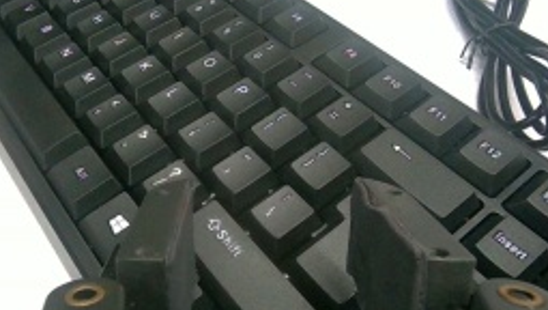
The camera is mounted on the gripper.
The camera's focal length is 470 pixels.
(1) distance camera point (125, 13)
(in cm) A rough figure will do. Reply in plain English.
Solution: Point (125, 13) lies at roughly 19cm from the camera.
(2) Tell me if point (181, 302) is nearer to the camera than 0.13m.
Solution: Yes
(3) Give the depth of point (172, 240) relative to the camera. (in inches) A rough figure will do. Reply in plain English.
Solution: From where the picture was taken, point (172, 240) is about 3in away.
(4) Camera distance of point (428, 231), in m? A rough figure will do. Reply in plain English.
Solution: Point (428, 231) has a depth from the camera of 0.08m.
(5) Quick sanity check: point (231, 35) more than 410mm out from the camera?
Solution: No
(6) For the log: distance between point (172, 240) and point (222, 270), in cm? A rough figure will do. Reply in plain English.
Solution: The 3D distance between point (172, 240) and point (222, 270) comes to 5cm.
